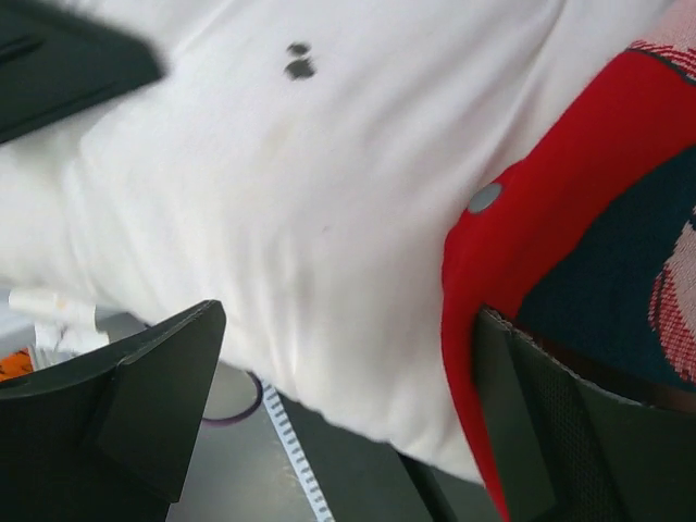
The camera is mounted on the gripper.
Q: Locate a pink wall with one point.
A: No pink wall in view.
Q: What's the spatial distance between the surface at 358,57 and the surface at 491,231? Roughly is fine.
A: 0.08 m.
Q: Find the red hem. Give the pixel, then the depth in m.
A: 566,218, 0.13 m
